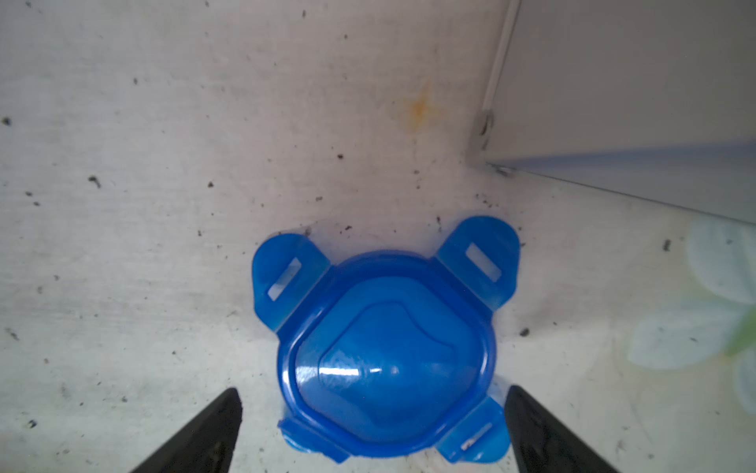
(1) how much the gripper must go left-right, up-down and front-back for touching the blue four-tabbed plastic lid at (382, 322) (mm)? Number only. Count right and up and forward as positive.
Solution: 4, 15, 20
